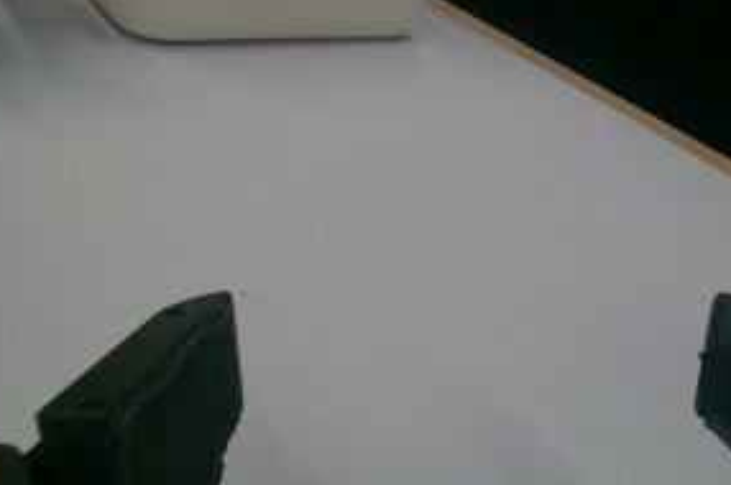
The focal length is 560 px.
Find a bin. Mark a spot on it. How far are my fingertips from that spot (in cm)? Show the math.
Where the fingertips would meet: pixel (464, 326), depth ≈ 11.2 cm
Bin: pixel (264, 3), depth ≈ 36.6 cm
Ahead = object depth − fingertip depth = 36.6 − 11.2 = 25.4 cm
Right of the fingertips ≈ -11.2 cm
Down from the fingertips ≈ -19.5 cm
Straight-line distance = √(ahead² + right² + down²) = √(25.4² + (-11.2)² + (-19.5)²) = 33.9 cm
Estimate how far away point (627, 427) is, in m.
0.200
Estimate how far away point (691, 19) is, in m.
1.364
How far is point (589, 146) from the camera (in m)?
0.386
